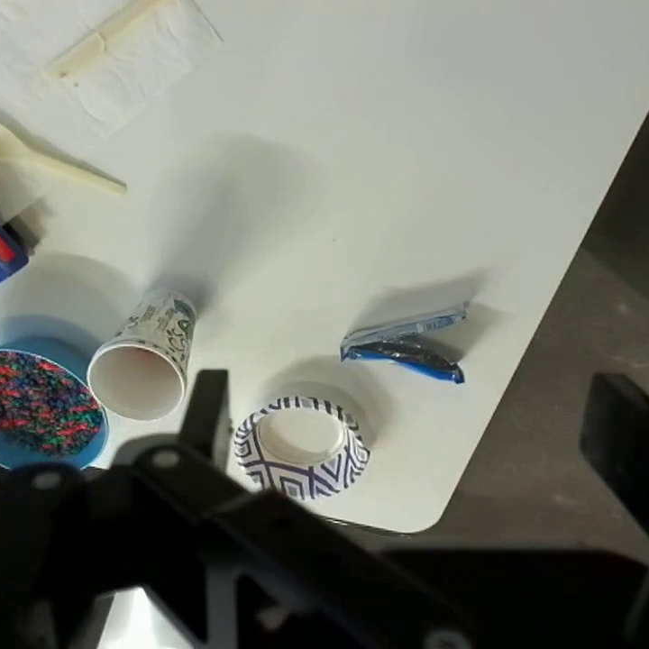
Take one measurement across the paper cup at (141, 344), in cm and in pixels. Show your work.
True size ~ 12.8 cm
Endpoints: (131, 418), (149, 292)
Size in pixels = sqrt((149 - 131)**2 + (418 - 292)**2) = 127 px
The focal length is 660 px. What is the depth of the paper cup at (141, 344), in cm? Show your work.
Distance from the camera = focal length * true size / size in pixels = 660 * 12.8 / 127 = 66.5 cm
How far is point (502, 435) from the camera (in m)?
1.739
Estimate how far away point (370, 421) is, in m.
0.751
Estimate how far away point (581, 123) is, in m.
0.553
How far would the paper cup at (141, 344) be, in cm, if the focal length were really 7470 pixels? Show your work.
Distance from the camera = focal length * true size / size in pixels = 7470 * 12.8 / 127 = 752.9 cm
